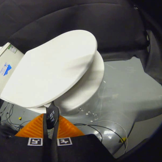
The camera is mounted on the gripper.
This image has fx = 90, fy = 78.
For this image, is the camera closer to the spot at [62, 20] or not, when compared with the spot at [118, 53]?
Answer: yes
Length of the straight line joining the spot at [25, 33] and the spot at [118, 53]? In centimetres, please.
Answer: About 78.9 centimetres.
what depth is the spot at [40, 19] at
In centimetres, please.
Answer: That's 41.0 centimetres.
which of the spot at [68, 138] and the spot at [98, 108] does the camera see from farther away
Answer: That's the spot at [98, 108].
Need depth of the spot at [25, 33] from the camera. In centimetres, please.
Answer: Approximately 49.3 centimetres.
